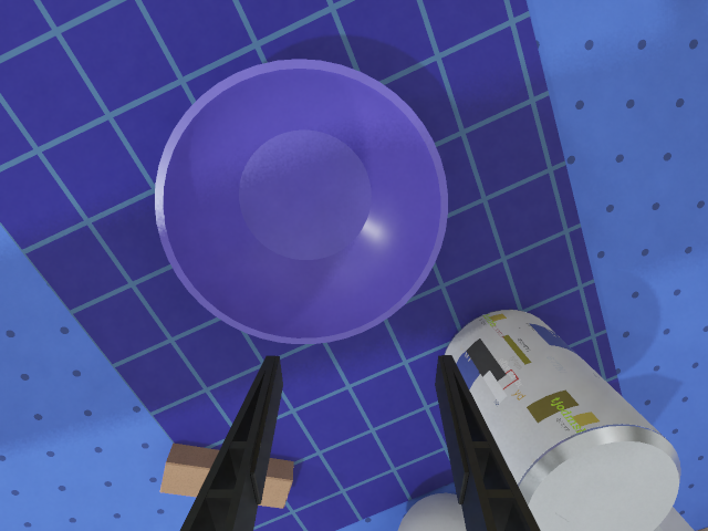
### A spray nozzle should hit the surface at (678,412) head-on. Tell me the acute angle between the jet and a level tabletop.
90°

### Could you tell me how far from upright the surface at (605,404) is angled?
0°

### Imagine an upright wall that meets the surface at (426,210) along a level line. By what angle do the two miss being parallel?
23°

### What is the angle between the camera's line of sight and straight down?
22°

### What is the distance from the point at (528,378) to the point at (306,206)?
13.9 cm

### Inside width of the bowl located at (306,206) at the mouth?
12.1 cm

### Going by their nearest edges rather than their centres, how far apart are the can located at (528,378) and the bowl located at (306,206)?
5.8 cm

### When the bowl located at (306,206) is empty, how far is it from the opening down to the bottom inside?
4.0 cm

